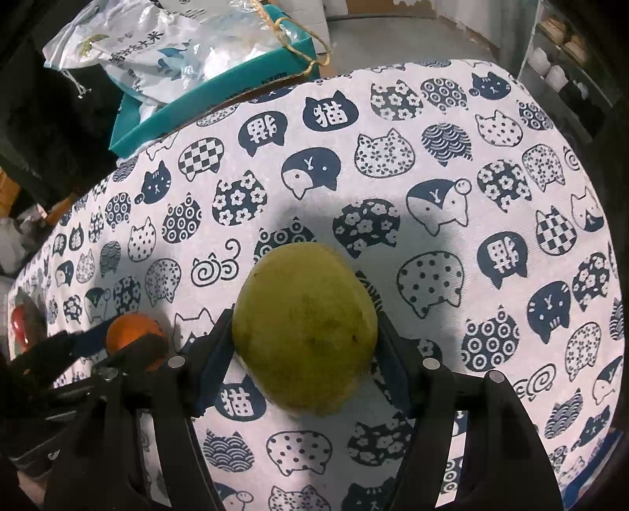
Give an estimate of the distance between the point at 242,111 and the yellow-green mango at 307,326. 16.6 centimeters
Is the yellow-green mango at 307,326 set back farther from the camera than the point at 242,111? nope
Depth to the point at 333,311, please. 8.0 centimeters
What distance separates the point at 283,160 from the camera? 15.6 centimeters
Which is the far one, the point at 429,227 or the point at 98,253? the point at 98,253
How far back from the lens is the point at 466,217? 12.4 centimeters
